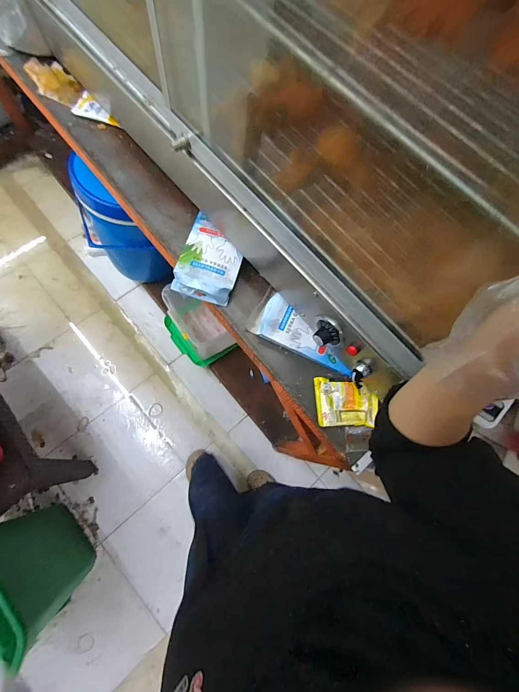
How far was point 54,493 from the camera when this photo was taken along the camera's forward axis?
1.219 metres

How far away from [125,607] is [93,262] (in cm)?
150.7

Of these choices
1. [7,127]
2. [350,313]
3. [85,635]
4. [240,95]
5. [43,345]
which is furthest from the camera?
[7,127]

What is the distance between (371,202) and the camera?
1.566 feet

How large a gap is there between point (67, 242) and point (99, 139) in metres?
1.029

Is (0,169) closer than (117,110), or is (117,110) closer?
(117,110)

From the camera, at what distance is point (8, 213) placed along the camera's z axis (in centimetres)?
158.1

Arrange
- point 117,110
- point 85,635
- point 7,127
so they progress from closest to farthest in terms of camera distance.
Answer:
point 117,110 < point 85,635 < point 7,127

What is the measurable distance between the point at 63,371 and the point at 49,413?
0.603 ft

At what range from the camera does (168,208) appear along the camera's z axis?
67.9 centimetres

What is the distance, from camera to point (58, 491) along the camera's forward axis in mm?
1225

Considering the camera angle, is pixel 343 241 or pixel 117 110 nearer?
pixel 343 241

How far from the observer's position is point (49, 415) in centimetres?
130.4

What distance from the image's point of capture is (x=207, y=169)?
512mm

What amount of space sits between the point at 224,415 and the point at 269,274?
90.4 cm

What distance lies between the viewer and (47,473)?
122.8 cm

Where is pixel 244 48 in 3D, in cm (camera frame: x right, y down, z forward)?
(-2.4, -47.5, 48.9)

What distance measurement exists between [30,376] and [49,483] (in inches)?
18.31

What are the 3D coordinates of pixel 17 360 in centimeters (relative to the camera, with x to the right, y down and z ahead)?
(-106.6, 6.5, 134.7)

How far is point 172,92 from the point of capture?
18.23 inches

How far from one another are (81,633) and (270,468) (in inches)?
35.20

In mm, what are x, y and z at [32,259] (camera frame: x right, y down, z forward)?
(-1103, -421, 1485)
